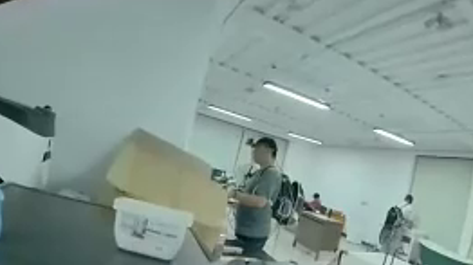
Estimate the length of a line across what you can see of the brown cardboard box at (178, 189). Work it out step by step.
Real span ≈ 55.8 cm
Opposite edges: (117, 151), (224, 218)
Span in the image = √((224 - 117)² + (218 - 151)²) = 126 px
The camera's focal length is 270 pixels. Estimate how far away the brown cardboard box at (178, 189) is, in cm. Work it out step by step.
Depth = focal length × real span / span in the image = 270 × 55.8 / 126 = 119.6 cm
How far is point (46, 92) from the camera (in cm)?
141.2
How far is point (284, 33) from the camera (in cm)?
275.2
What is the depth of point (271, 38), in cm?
272.1
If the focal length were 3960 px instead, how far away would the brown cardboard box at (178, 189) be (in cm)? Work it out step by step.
Depth = focal length × real span / span in the image = 3960 × 55.8 / 126 = 1753.7 cm
